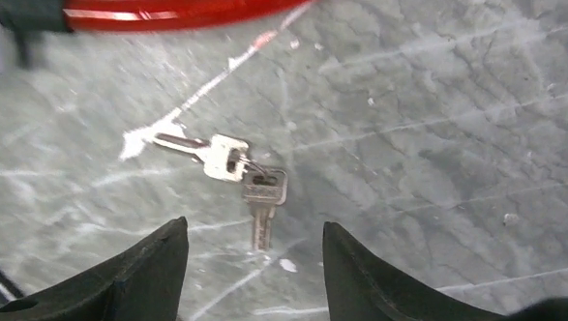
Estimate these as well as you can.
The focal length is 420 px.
how about point 74,50, is it farther than 10 cm from the camera
Yes or no? Yes.
how about point 296,43, is it farther than 33 cm from the camera
Yes or no? No.
how about point 435,194, is it farther than 10 cm from the camera
Yes or no? Yes.
how about point 95,224, is it farther than 50 cm from the camera
Yes or no? No.
